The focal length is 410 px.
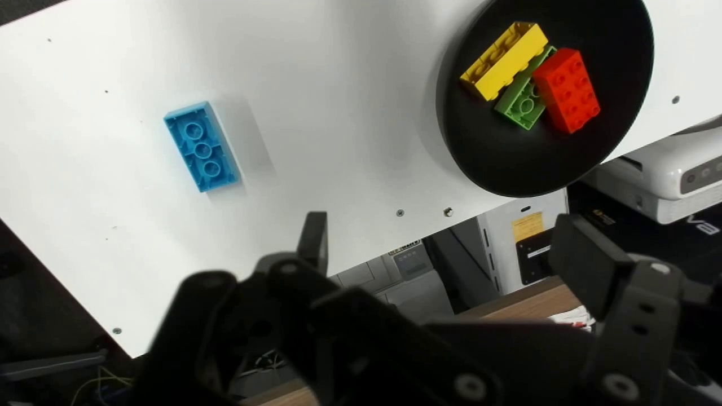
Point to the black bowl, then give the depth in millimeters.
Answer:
[490, 164], 367 millimeters

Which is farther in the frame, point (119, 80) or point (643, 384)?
point (119, 80)

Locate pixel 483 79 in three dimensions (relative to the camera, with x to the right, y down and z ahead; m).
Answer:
(0.098, -0.102, 0.334)

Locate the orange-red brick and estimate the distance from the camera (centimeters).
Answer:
[567,89], 33.6 centimeters

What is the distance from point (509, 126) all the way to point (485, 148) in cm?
3.1

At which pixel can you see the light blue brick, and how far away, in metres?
(203,147), 0.334 metres

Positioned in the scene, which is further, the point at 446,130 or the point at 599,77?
the point at 599,77

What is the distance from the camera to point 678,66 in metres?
0.395

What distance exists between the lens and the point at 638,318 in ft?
0.288

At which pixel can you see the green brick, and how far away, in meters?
[516, 106], 0.357 meters

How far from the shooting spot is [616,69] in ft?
1.099

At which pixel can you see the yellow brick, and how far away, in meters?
(505, 58), 0.328 meters

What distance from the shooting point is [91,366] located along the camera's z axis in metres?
1.216

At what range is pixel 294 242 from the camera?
15.58 inches

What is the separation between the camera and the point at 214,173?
337mm

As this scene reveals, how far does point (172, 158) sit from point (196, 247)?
0.280 ft

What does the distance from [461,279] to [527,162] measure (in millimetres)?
725

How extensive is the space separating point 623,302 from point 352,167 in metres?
0.296

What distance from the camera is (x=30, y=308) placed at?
1140 mm

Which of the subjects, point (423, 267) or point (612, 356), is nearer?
point (612, 356)

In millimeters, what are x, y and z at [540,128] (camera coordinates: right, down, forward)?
(163, -70, 380)

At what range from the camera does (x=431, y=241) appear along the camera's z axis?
3.846 ft
